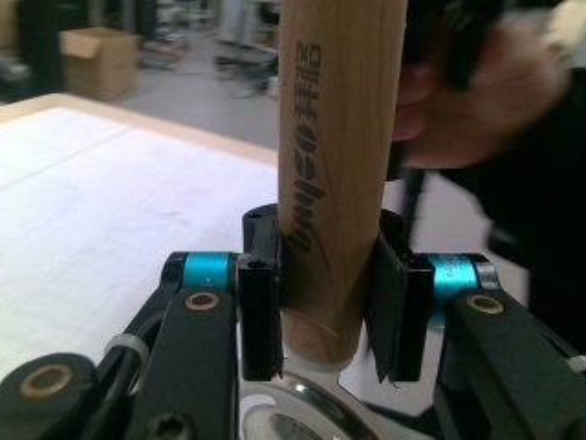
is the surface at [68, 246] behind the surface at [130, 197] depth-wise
no

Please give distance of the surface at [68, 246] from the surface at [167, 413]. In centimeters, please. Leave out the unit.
33

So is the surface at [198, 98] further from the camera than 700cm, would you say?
no

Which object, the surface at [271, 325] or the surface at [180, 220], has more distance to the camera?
surface at [180, 220]

